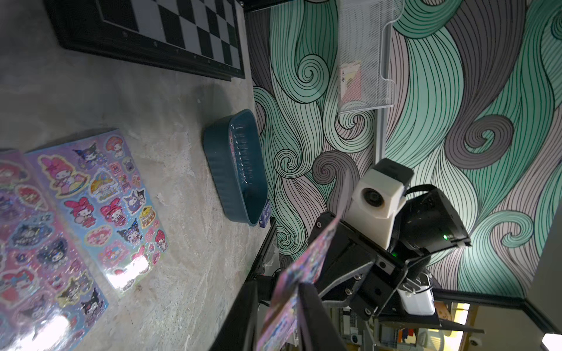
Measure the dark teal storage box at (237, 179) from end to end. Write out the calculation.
Physical size: about 21.2 cm
Endpoints: (226, 117), (245, 222)
Size in pixels = sqrt((245 - 226)^2 + (222 - 117)^2) = 107 px
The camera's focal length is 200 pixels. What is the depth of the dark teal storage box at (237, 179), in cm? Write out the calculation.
Distance = focal length * physical size / size in pixels = 200 * 21.2 / 107 = 39.6 cm
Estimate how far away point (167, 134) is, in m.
0.309
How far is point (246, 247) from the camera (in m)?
0.580
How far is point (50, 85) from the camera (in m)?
0.179
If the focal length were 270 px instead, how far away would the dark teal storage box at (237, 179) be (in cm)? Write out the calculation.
Distance = focal length * physical size / size in pixels = 270 * 21.2 / 107 = 53.5 cm
